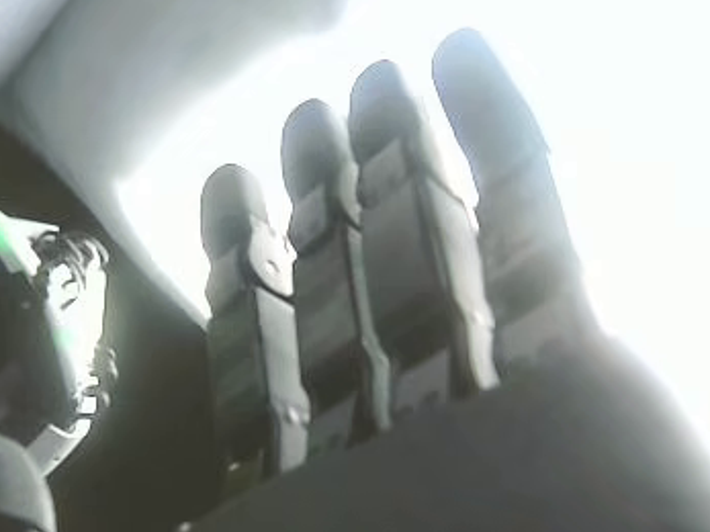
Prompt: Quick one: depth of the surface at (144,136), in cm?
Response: 53.6cm

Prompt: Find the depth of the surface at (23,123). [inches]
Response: 22.0in

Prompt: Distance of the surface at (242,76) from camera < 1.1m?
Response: Yes

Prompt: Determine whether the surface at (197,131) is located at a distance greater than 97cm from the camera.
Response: No

